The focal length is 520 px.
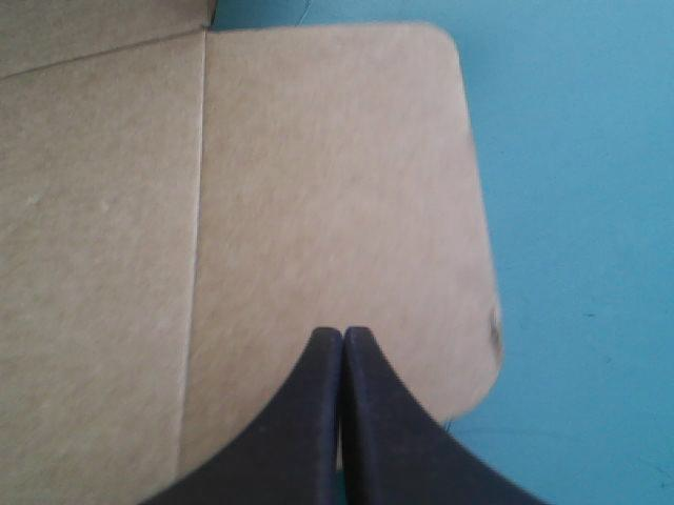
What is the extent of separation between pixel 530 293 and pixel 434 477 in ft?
0.498

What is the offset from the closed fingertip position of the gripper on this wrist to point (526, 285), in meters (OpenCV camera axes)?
(0.073, -0.010, 0.082)

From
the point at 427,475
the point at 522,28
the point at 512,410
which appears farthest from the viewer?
the point at 522,28

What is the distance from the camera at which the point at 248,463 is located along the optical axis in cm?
6.8

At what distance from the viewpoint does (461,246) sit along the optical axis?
0.198m

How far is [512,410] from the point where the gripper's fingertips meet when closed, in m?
0.093

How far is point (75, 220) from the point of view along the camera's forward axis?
217 mm

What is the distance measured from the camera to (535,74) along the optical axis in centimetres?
25.2

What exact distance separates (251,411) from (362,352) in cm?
9.1

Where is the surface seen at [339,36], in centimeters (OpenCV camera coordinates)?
(0.2, -8.8, 24.0)

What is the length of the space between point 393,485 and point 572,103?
0.224 meters

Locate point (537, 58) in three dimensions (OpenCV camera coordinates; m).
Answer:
(0.099, -0.083, 0.257)

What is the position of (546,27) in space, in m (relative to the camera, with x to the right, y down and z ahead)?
(0.107, -0.102, 0.267)

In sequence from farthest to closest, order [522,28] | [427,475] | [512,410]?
[522,28] > [512,410] > [427,475]

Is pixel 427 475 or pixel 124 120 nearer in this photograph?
pixel 427 475

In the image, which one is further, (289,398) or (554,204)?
(554,204)

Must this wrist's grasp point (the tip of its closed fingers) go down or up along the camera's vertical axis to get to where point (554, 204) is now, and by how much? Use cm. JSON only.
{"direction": "up", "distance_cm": 4.2}

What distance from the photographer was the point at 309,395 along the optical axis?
0.288 ft

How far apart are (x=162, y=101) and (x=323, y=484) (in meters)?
0.209

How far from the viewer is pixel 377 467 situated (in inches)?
2.65

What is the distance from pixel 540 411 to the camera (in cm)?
18.3

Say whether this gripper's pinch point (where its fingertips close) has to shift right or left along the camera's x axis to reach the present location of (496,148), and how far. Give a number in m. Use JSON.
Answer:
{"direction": "right", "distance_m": 0.070}

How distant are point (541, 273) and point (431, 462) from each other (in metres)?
0.154

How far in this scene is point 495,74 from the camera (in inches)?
10.05

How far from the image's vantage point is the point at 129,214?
0.215 metres

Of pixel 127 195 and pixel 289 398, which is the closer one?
pixel 289 398
